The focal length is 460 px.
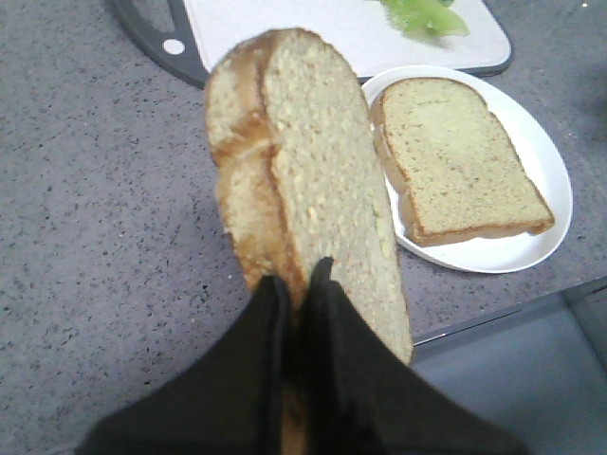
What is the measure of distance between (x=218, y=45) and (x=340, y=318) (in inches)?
12.34

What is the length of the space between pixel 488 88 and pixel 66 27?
0.334m

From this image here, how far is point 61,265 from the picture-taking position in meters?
0.262

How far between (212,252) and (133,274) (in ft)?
0.155

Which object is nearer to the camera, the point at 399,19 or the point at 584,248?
the point at 584,248

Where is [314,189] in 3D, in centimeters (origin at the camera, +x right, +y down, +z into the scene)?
(0.3, -0.5, 13.1)

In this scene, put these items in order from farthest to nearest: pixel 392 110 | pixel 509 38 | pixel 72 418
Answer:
pixel 509 38, pixel 392 110, pixel 72 418

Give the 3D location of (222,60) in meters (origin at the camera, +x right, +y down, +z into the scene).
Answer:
(-0.022, -0.040, 0.128)

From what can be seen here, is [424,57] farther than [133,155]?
Yes

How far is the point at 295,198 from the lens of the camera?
12.0 centimetres

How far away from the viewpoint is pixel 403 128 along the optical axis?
341mm

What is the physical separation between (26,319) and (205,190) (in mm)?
123

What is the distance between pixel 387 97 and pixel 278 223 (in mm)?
264

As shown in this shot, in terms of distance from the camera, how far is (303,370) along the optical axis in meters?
0.113

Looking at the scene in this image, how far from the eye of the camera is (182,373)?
7.4 centimetres

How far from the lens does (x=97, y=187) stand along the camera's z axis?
0.290 m

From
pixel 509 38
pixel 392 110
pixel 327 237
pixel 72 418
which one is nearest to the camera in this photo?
pixel 327 237

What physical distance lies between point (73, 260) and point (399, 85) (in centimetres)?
25.9

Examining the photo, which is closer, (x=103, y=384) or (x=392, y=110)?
(x=103, y=384)

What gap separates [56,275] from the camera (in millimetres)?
259

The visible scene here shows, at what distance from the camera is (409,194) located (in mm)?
316

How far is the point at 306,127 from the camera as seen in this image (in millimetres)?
133

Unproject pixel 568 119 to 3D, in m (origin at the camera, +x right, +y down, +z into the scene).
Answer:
(0.242, -0.079, 0.429)
